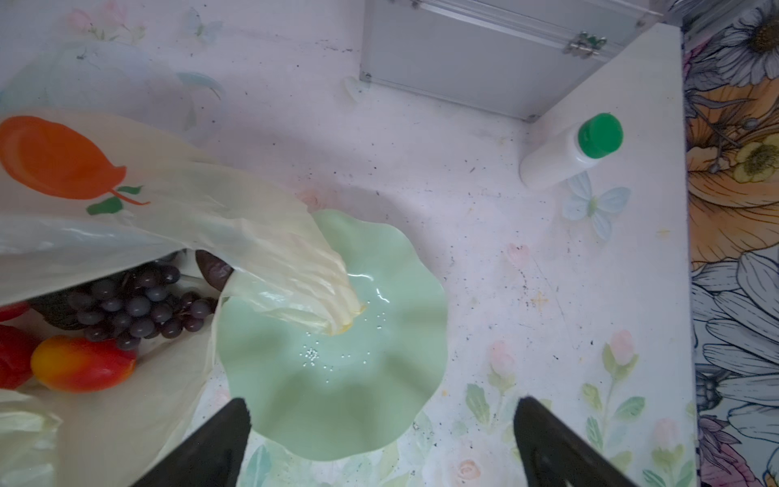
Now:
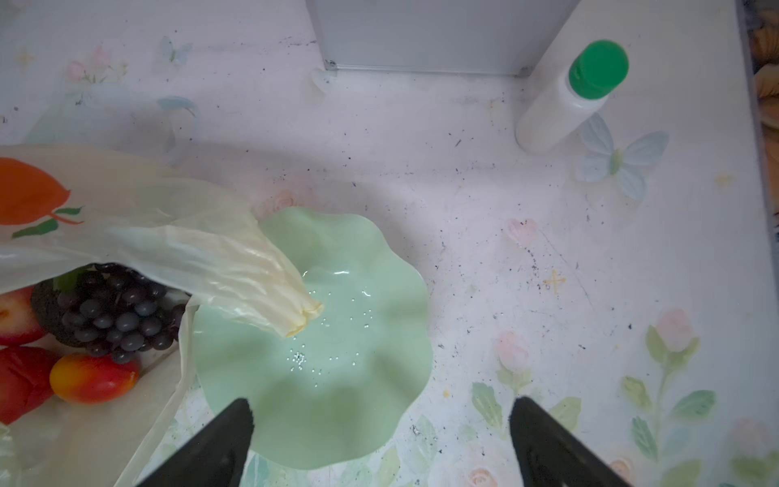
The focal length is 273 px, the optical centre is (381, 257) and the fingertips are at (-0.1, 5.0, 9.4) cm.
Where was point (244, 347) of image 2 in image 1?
[262, 341]
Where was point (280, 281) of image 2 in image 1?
[343, 283]
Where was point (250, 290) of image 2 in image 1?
[322, 290]
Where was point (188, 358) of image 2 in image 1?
[216, 348]
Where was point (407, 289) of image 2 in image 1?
[427, 298]
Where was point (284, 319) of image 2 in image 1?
[339, 317]
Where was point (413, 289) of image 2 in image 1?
[433, 298]
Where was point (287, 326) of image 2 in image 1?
[339, 325]
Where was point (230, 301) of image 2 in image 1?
[306, 298]
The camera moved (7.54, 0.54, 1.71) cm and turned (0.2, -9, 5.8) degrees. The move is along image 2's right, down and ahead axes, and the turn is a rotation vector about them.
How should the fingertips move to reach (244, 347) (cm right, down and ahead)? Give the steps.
Match in image 1: (262, 341)
Lens distortion: small
Corrected for the turn = (262, 341) rotated by (-0.2, 9, -5.8) degrees = (318, 347)
Disparity in x = 318 - 244 = 74 px
Pixels from centre = 318 - 381 = -63 px
Depth = (focal length × move right - pixels from centre × move ahead) / disparity = (273 × 7.54 - (-63) × 1.71) / 74 = (2058.42 - (-107.73)) / 74 = 2166.15 / 74 = 29.3 cm
Right of the camera ≈ -14.7 cm
Down from the camera ≈ 9.0 cm
Offset = (right, down, depth) - fingertips = (-14.7, 9.0, 29.3) - (-0.1, 5.0, 9.4) = (-14.6, 4.0, 19.9) cm
If I closed now, would that point be between the fingertips? no
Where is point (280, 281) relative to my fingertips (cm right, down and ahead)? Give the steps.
Match in image 1: (343, 283)
Lens distortion: small
Corrected for the turn = (343, 283) rotated by (-0.2, 9, -5.8) degrees = (389, 285)
Disparity in x = 389 - 280 = 109 px
Pixels from centre = 389 - 381 = 8 px
Depth = (focal length × move right - pixels from centre × move ahead) / disparity = (273 × 7.54 - 8 × 1.71) / 109 = (2058.42 - 13.68) / 109 = 2044.74 / 109 = 18.8 cm
Right of the camera ≈ -7.0 cm
Down from the camera ≈ 1.5 cm
Offset = (right, down, depth) - fingertips = (-7.0, 1.5, 18.8) - (-0.1, 5.0, 9.4) = (-6.9, -3.5, 9.4) cm
If I closed now, would that point be between the fingertips? no
